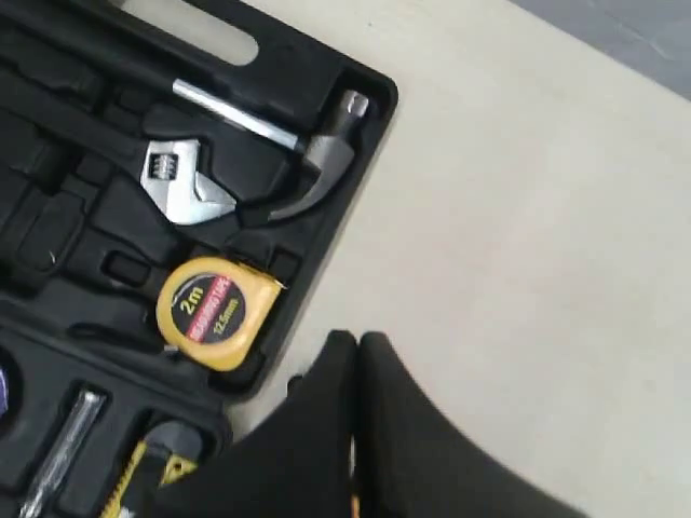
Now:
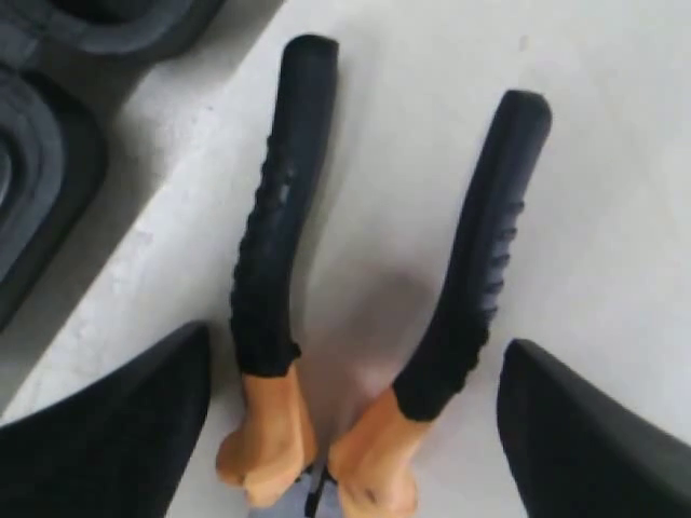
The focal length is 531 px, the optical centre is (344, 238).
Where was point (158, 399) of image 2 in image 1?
on the gripper
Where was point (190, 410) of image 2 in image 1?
on the gripper
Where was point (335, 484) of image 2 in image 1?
out of view
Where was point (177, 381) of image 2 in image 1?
on the gripper
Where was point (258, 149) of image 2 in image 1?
hidden
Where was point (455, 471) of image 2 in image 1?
out of view
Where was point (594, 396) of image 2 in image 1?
on the gripper
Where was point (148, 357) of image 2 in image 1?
on the gripper
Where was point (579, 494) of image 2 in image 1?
on the gripper
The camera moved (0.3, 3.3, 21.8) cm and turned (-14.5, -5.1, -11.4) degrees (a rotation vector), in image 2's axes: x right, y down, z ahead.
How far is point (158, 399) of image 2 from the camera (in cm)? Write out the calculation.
Same point in image 1: it moves with the camera, so can't triangulate
Depth ≈ 9.1 cm
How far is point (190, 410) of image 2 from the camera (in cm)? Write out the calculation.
Same point in image 1: it moves with the camera, so can't triangulate
Depth ≈ 10.7 cm
